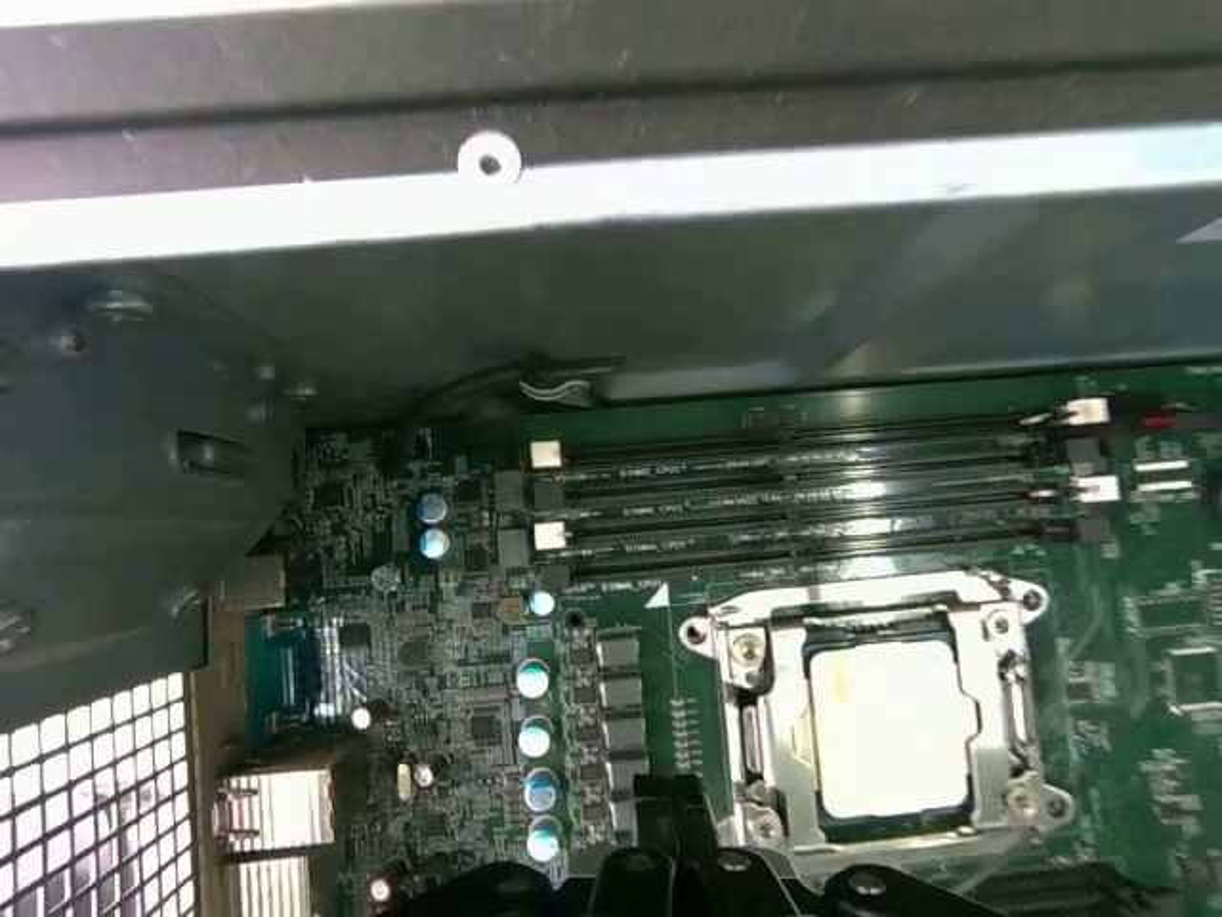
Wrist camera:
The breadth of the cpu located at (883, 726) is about 4.5 cm.
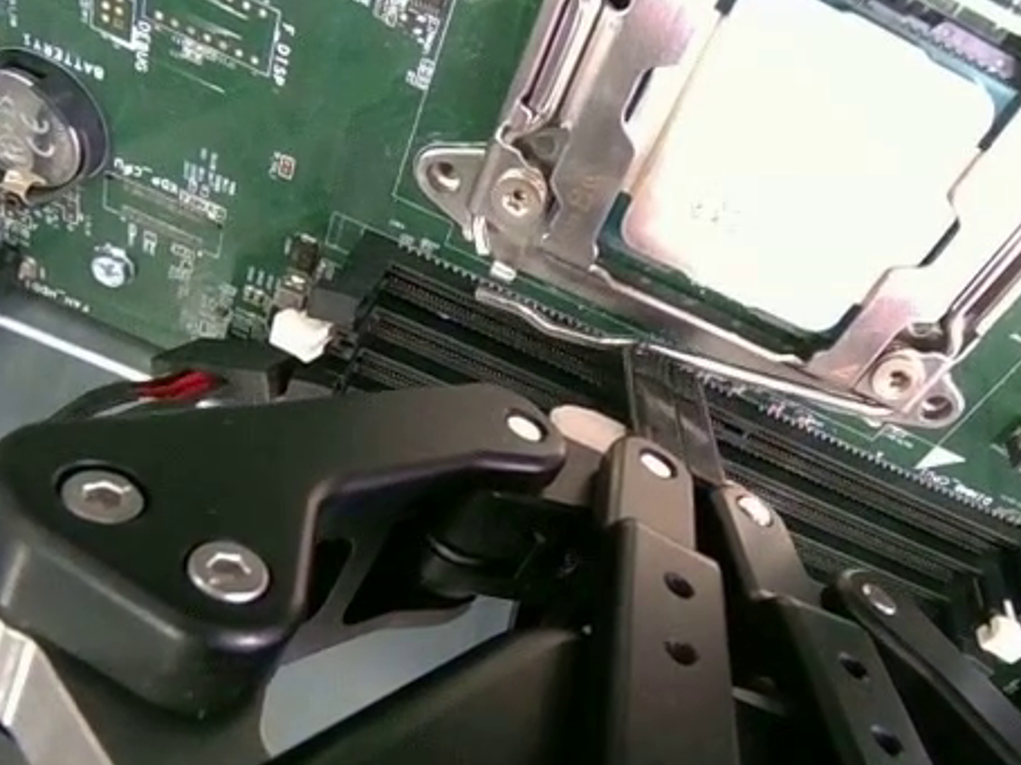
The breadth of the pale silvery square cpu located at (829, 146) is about 4.4 cm.
